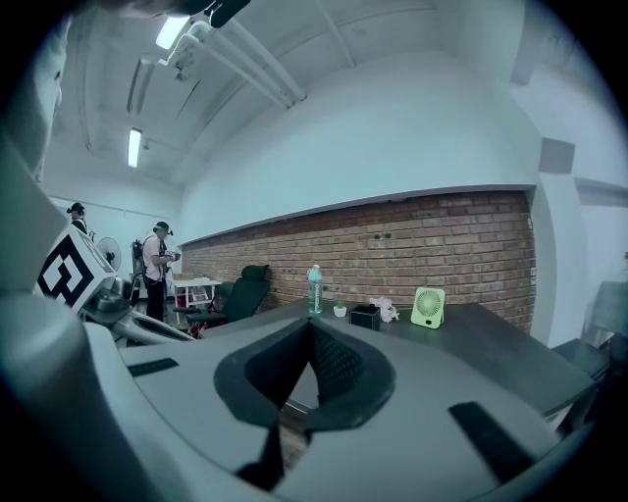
Which is the more distant of the spot at pixel <294, 249> and the pen holder at pixel <365, 317>? -> the spot at pixel <294, 249>
Which is the more distant of the spot at pixel <198, 237> and the spot at pixel <429, 175>? -> the spot at pixel <198, 237>
Which is the more distant of the spot at pixel <246, 314> and the spot at pixel <366, 181>? -> the spot at pixel <246, 314>
Please give distance of the pen holder at pixel <365, 317> from the spot at pixel <366, 181>. Report lengths in millimeters. -> around 800 mm
How far from the camera would you say the spot at pixel <343, 274> is? Report lengths in millimeters. -> around 1047 mm
